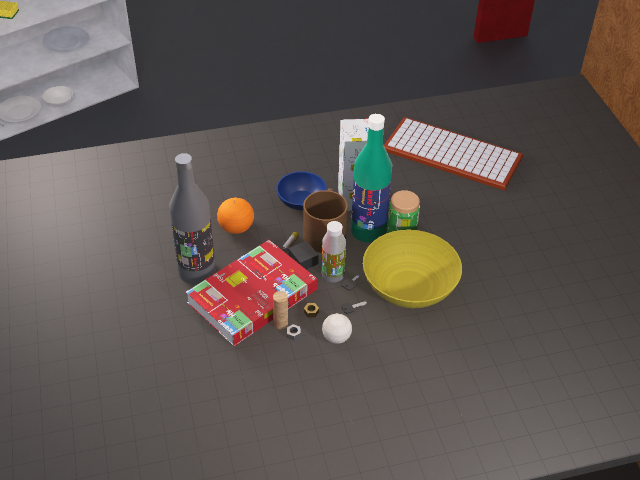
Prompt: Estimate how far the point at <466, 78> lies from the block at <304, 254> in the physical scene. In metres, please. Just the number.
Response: 2.0

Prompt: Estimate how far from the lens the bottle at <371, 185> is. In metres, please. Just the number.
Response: 1.8

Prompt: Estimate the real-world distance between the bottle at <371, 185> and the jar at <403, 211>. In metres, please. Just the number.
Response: 0.1

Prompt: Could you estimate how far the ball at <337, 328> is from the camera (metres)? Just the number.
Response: 1.7

